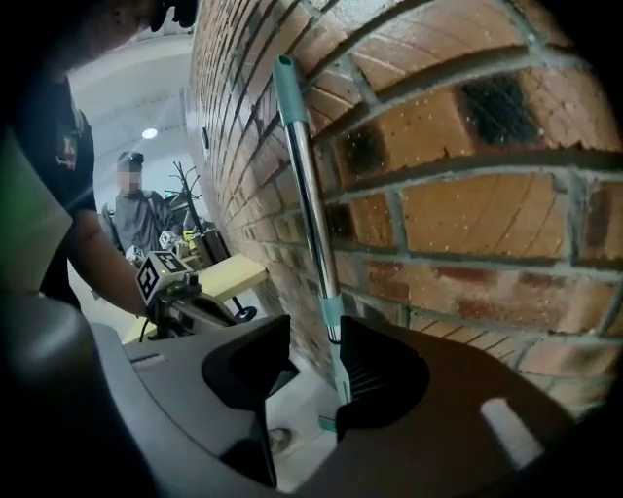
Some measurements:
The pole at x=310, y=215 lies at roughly 11.8 cm from the camera.
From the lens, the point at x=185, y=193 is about 112.6 cm away.
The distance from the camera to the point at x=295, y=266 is 29.4 cm.
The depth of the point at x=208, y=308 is 22.2 cm.
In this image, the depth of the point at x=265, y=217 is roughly 31.0 cm.
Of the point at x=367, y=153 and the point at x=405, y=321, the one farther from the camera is the point at x=405, y=321.
